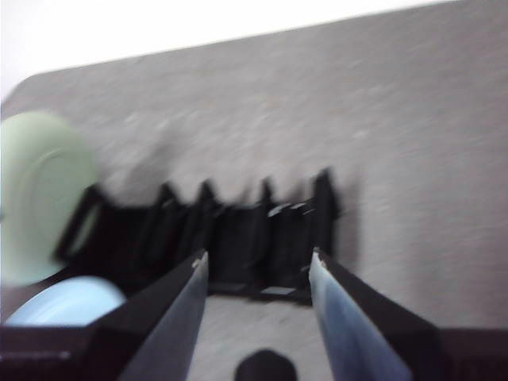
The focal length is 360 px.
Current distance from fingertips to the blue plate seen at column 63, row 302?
40.8cm.

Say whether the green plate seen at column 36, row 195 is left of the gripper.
Yes.

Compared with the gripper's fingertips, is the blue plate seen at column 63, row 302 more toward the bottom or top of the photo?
Bottom.

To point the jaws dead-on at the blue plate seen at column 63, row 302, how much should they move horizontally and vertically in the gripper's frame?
Left: 24.1cm, down: 21.7cm.

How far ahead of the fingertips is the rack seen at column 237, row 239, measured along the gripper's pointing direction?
25.5cm.

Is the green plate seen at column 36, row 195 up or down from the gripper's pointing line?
Down.

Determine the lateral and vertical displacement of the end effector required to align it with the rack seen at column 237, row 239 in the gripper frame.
Left: 2.6cm, down: 13.4cm.

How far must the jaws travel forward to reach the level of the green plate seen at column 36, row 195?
25.7cm.

